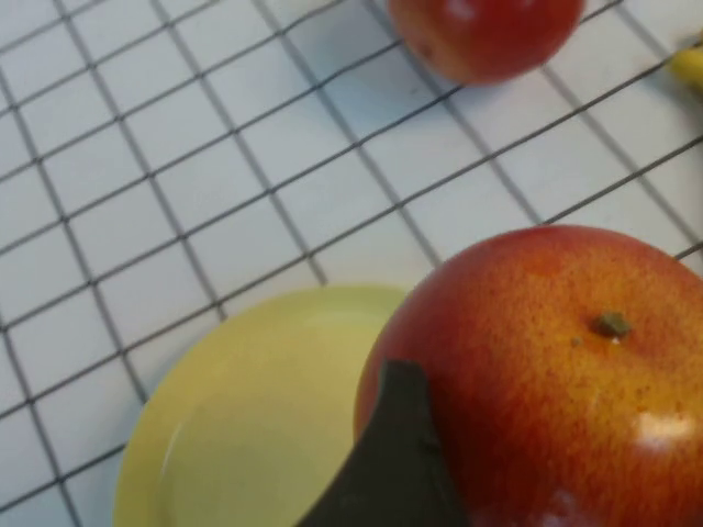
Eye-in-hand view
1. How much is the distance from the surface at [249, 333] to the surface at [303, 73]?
14.0 cm
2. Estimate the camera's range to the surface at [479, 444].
9.8 cm
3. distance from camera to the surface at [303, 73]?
33.7 cm
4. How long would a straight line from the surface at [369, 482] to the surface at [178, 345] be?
23.4 cm
